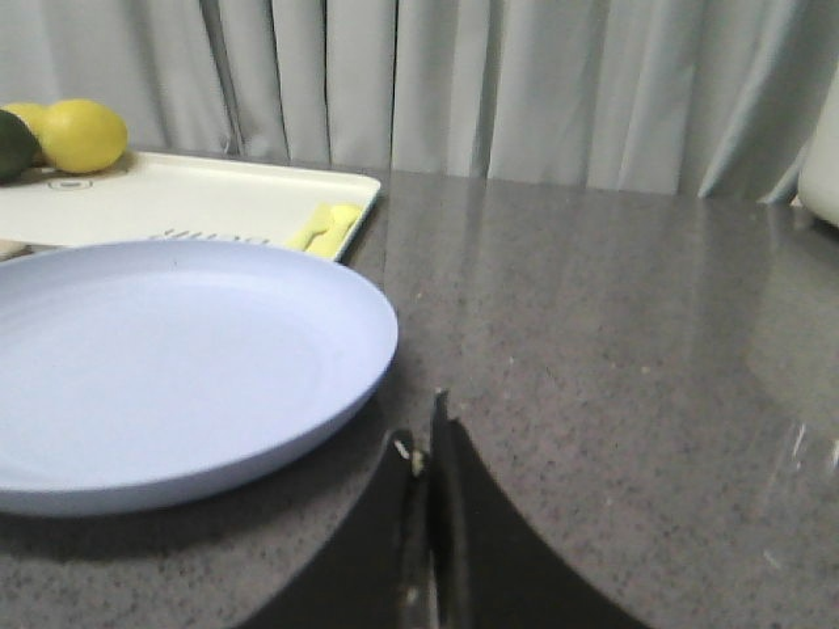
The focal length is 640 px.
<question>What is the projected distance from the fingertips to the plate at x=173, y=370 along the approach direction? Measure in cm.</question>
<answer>18.3 centimetres</answer>
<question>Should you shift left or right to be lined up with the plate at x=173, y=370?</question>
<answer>left</answer>
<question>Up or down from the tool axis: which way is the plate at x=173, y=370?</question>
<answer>down</answer>
